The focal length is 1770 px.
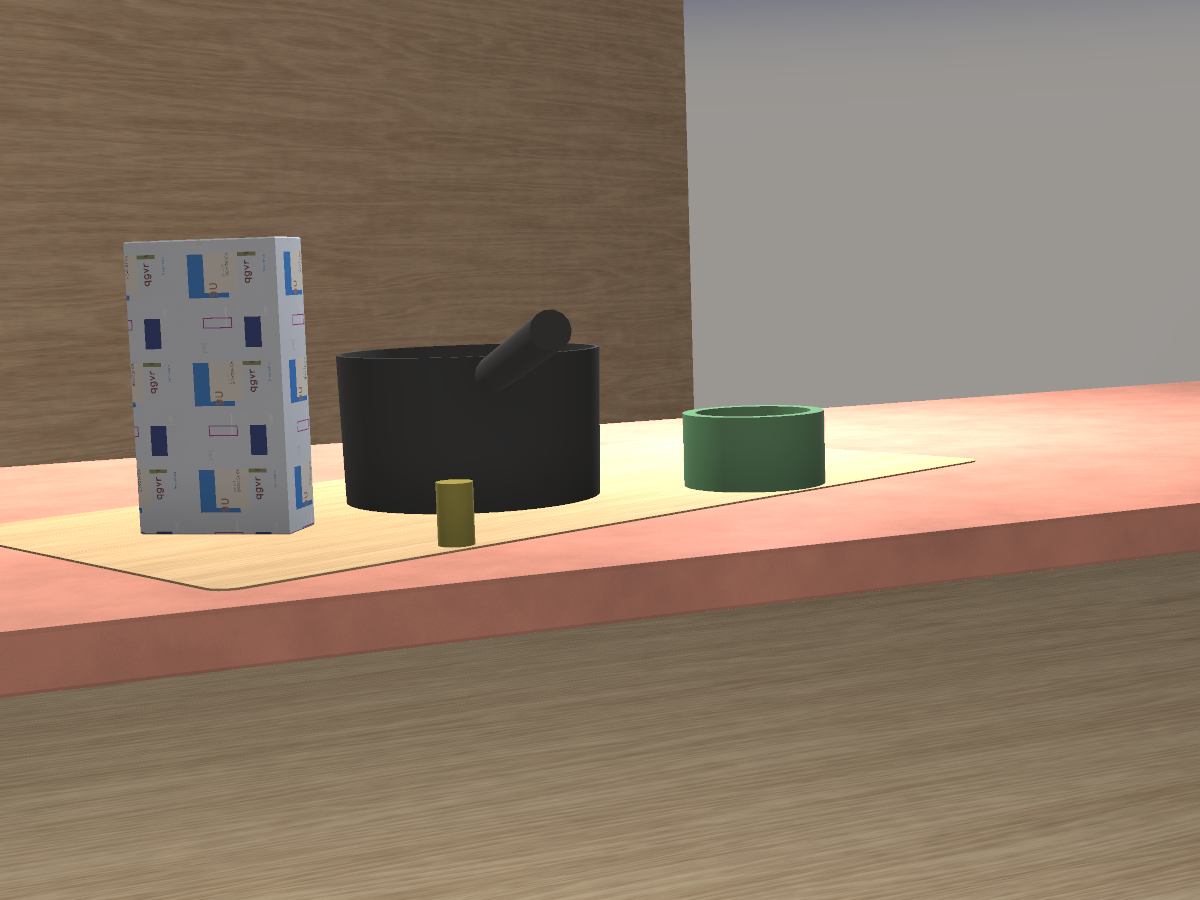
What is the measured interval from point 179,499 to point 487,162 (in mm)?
4678

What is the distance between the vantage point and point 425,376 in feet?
3.485

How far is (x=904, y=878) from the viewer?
8.384 ft

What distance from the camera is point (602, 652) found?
410.1 cm

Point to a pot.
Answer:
(473, 421)

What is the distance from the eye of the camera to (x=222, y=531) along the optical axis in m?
1.017

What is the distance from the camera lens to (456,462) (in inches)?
42.00

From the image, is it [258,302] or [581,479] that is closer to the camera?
[258,302]

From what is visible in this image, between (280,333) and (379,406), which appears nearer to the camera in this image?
(280,333)

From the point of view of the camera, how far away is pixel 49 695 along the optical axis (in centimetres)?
385.1

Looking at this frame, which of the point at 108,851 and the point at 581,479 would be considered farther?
the point at 108,851

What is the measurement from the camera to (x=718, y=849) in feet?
8.881

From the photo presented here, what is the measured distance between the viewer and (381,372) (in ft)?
3.525

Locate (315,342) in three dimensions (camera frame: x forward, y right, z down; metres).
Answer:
(5.070, -0.816, -0.308)

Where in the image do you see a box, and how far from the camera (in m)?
(219, 385), 1.007 m

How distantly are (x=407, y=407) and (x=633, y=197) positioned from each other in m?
5.200

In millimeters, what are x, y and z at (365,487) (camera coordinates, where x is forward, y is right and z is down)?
(1098, -146, 23)

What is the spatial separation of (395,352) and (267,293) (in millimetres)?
216

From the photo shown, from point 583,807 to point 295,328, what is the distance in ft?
6.680
